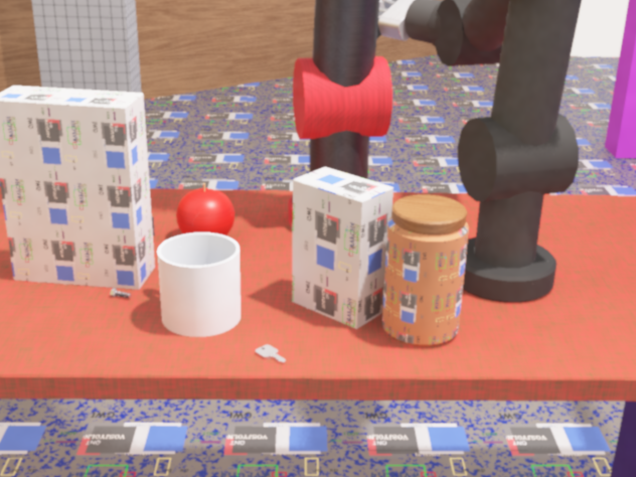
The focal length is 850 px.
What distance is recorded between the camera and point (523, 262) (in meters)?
1.041

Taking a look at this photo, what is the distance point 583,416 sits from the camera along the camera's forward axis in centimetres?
192.0

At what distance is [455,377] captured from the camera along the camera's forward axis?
2.901ft

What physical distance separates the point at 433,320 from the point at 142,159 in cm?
39.4

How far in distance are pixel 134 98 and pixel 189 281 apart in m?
0.230

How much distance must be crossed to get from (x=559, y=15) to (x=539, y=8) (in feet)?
0.072

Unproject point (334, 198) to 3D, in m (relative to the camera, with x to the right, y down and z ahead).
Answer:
(0.018, -0.043, 0.929)

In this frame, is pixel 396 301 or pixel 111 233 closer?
pixel 396 301

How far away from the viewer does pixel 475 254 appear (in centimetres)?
106.9

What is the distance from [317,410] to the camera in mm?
1928

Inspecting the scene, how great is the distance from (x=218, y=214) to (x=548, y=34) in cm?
48.0

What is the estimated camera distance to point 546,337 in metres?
0.959

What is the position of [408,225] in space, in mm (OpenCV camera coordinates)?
(94, -13, 885)

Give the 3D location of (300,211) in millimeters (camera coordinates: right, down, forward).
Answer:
(-20, -30, 969)

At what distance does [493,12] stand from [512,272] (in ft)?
1.081

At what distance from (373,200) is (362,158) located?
10.54 inches

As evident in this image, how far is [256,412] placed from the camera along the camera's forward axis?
1.918m

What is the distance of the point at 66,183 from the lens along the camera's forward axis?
3.281 feet

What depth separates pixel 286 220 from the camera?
1.250 m
